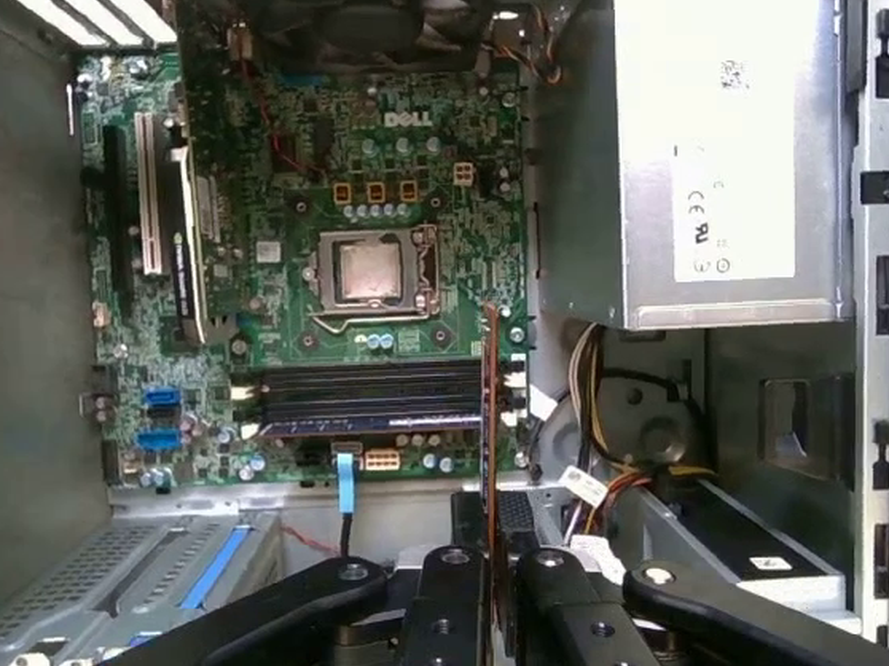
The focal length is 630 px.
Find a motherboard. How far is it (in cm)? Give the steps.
Position in the image: (306, 239)
Edges: (90, 259), (524, 248)
Span in the image = √((524 - 90)² + (259 - 248)²) = 434 px
Physical span ≈ 24.3 cm
Distance from the camera = focal length · physical span / span in the image = 630 · 24.3 / 434 = 35.3 cm
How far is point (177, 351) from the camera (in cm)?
35.4
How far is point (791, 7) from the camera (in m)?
0.211
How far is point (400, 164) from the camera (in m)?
0.352
